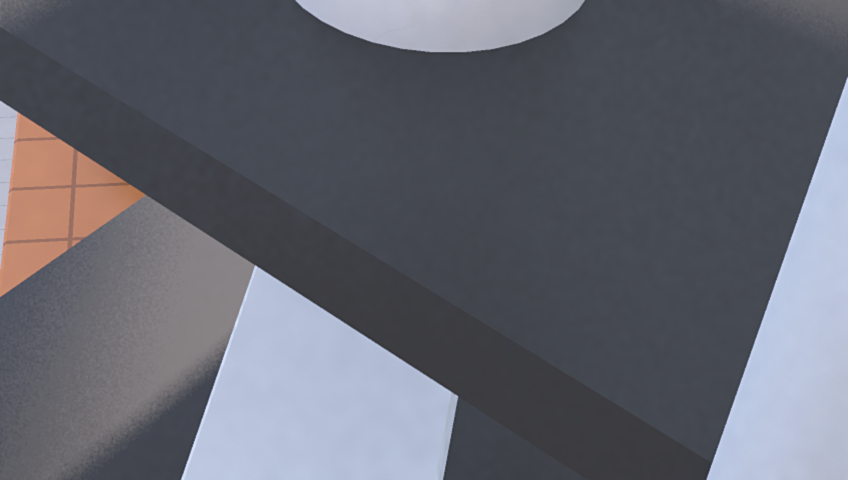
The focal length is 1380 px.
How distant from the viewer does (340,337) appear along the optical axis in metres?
0.364

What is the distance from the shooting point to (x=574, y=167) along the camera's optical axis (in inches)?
8.11

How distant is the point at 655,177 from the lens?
0.674 ft

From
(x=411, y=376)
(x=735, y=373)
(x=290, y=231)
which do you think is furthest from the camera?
(x=411, y=376)

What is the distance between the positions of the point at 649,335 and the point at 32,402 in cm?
24.4

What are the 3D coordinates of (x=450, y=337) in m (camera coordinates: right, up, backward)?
(0.004, -0.013, -0.190)

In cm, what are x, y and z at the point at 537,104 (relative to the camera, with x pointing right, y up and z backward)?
(1.8, 2.1, -21.6)

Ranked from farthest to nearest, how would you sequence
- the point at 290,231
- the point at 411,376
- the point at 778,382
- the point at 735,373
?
1. the point at 411,376
2. the point at 290,231
3. the point at 735,373
4. the point at 778,382

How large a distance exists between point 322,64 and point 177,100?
2.4 cm

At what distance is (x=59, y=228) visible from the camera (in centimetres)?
69.3

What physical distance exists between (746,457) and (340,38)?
0.104 m

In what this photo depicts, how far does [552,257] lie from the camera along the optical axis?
0.631 ft

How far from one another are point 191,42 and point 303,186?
1.51 inches

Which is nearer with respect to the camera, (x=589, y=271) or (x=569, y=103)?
(x=589, y=271)

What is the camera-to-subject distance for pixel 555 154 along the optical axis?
20.8cm

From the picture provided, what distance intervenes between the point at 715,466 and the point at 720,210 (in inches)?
2.00

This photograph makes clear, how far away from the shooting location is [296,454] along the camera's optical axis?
0.337m

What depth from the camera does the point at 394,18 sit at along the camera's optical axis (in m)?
0.219

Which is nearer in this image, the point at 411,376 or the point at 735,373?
the point at 735,373

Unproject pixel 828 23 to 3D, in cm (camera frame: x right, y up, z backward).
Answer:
(6.9, 3.7, -23.6)

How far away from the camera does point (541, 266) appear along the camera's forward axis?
19.1 cm

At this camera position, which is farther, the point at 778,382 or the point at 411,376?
the point at 411,376

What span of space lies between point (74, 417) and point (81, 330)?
0.032 metres
